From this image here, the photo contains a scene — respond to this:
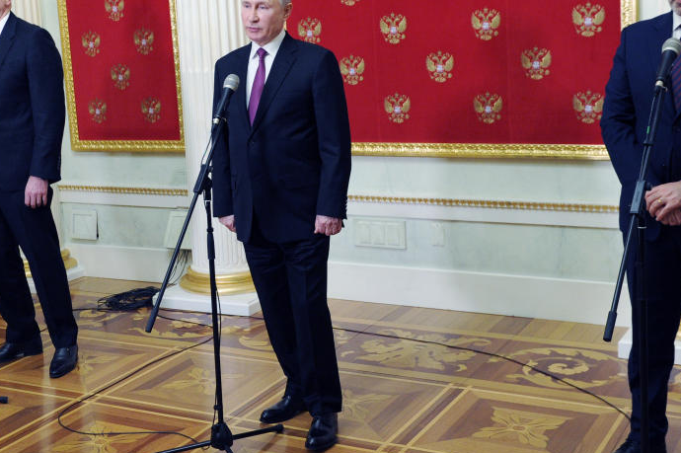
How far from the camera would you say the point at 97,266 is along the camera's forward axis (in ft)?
19.3

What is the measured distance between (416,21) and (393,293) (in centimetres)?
139

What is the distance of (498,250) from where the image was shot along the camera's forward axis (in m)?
4.63

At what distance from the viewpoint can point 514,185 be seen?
453 cm

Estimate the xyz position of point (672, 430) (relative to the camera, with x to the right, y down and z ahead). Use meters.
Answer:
(1.10, 0.68, 3.17)

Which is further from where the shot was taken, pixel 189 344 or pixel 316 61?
pixel 189 344

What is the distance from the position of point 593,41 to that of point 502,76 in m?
0.45

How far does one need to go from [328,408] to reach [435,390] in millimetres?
594

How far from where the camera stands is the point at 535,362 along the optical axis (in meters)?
3.93

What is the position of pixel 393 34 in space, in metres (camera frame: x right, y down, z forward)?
(0.26, -0.95, 4.63)

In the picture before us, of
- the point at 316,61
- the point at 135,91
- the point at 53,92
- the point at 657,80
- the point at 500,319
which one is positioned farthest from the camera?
the point at 135,91

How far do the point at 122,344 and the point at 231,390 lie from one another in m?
0.89

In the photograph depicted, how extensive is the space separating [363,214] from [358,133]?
1.40ft

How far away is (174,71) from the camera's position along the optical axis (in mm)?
5346

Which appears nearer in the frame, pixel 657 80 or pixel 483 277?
pixel 657 80

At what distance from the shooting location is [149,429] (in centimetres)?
339

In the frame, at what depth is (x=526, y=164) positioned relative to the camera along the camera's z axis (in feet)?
14.7

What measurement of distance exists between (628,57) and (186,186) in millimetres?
3334

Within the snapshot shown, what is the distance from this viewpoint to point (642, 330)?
2346 mm

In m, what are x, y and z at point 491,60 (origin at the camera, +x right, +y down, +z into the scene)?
(0.71, -0.78, 4.42)

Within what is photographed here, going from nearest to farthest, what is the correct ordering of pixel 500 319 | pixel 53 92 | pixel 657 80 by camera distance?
pixel 657 80 → pixel 53 92 → pixel 500 319

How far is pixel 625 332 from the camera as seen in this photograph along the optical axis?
4160 millimetres
